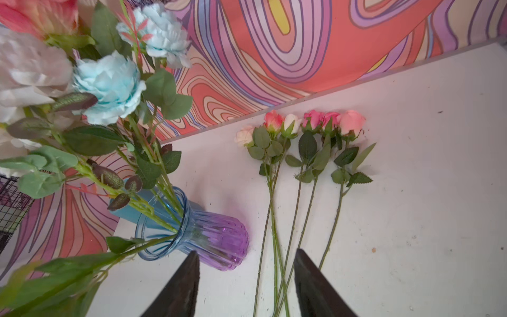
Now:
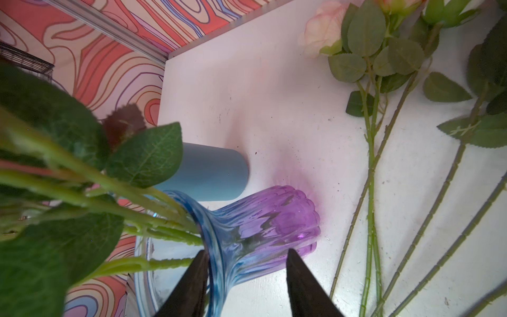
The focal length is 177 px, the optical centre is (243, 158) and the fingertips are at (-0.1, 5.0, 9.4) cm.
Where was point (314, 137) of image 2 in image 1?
[245, 189]
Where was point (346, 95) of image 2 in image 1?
[258, 166]
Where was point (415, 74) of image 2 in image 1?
[281, 155]
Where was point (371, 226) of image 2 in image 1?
[274, 232]
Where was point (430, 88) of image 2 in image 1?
[288, 161]
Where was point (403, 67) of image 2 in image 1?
[277, 152]
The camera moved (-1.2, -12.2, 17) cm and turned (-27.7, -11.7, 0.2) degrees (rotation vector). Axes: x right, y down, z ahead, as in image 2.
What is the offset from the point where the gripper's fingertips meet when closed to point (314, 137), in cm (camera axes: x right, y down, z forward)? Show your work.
In image 1: (245, 189)
Lens distortion: small, but non-square pixels can throw off triangulation
Estimated depth ≈ 28.6 cm
Right of the camera ≈ 11.5 cm
Down from the camera ≈ -3.1 cm
Offset = (right, down, depth) - fingertips = (11.5, -3.1, 28.6) - (-0.1, 5.0, 9.4) = (11.6, -8.1, 19.2) cm
Is that point where the fingertips would close? no
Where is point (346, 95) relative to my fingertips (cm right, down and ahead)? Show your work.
In image 1: (258, 166)
Lens distortion: small
Without the rotation = (258, 166) rotated by (27.7, 11.7, -0.2) degrees = (300, 73)
Shift in x = 300 - 346 = -46 px
Pixels from centre = 300 - 243 = 57 px
Depth = (focal length · move right - pixels from centre · move ahead) / shift = (177 · (-1.2) - 57 · 17) / (-46) = (-212.4 - 969) / (-46) = -1181.4 / (-46) = 25.7 cm
Right of the camera ≈ 15.0 cm
Down from the camera ≈ -8.5 cm
Offset = (right, down, depth) - fingertips = (15.0, -8.5, 25.7) - (-0.1, 5.0, 9.4) = (15.1, -13.5, 16.3) cm
Is that point where the fingertips would close? no
